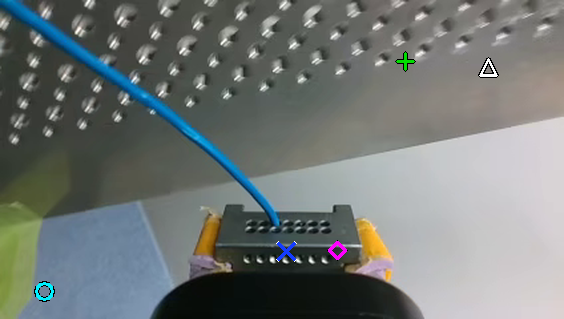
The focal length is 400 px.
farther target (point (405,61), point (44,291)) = point (44,291)
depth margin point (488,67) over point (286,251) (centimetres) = 9.7
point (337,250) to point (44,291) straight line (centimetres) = 44.6
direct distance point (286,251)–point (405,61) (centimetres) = 13.4
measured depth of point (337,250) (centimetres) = 11.1
